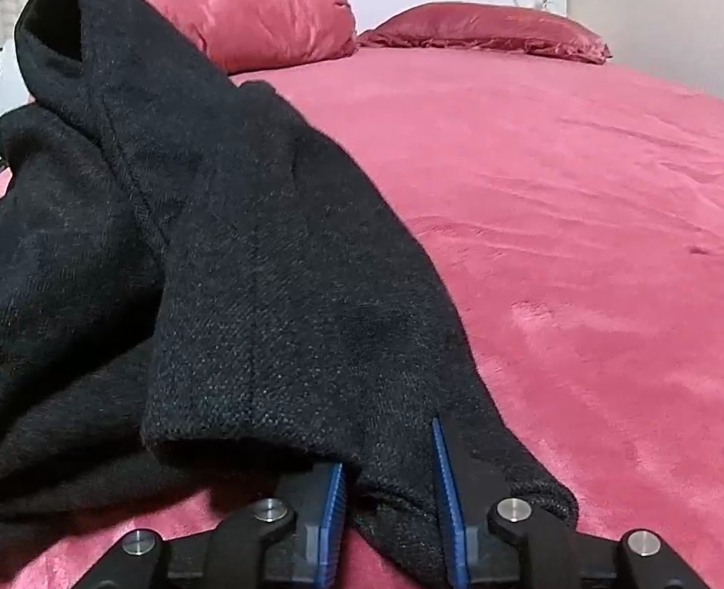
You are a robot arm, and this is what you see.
Prompt: Which is further into the scene, the point at x=135, y=129 or the bed at pixel x=683, y=277? Tell me briefly.
Response: The bed at pixel x=683, y=277 sits farther back.

Prompt: The bed at pixel x=683, y=277 is how far from the pillows at pixel x=252, y=15, in cm? Tell me briefly.
Response: I get 103.1 centimetres.

Prompt: Camera-to-pillows at pixel x=252, y=15 range, in cm? Tell me briefly.
Response: 85.9 centimetres.

Prompt: What's the camera depth reading for the point at x=162, y=130, in cm? Tell me briefly.
Response: Depth: 14.9 centimetres.

Prompt: Is the point at x=330, y=355 located more distant from the camera compared to the point at x=722, y=69? Write 1 for yes and 0 for no.
Response: 0

Prompt: Let me know the depth of the point at x=547, y=45. (Unit: cm) Tell me briefly.
Response: 98.2 centimetres, roughly.

Prompt: What's the distance from my viewpoint to the point at x=240, y=398, in cm? Tell me briefly.
Response: Looks like 8.7 centimetres.

